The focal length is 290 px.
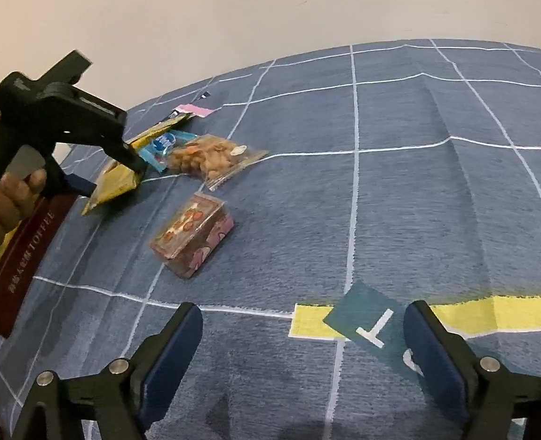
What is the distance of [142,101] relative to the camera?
1.851 ft

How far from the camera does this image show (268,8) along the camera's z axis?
1.225 feet

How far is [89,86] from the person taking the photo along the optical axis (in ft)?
1.822

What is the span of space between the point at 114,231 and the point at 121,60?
0.465 m

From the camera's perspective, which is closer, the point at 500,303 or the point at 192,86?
the point at 500,303

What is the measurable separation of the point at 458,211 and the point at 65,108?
11.23 inches

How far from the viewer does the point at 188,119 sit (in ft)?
1.189

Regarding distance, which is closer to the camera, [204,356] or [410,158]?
[204,356]

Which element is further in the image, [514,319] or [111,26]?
[111,26]

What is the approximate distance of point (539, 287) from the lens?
9.0cm

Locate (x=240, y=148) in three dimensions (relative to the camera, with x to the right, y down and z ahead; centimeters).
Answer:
(-2.6, -5.9, 23.5)

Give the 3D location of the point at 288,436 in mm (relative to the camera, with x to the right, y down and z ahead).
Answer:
(5, 88, 94)

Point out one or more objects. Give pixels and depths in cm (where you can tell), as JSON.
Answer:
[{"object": "yellow packet", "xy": [115, 185], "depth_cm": 27.0}, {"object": "toffee tin", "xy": [26, 256]}, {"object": "nut bag", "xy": [209, 159], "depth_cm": 23.0}]

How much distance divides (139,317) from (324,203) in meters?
0.139

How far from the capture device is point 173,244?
16.5 centimetres

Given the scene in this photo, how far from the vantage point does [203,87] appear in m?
0.458

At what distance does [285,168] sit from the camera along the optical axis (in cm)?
21.3

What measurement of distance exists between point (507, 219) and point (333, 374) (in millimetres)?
124
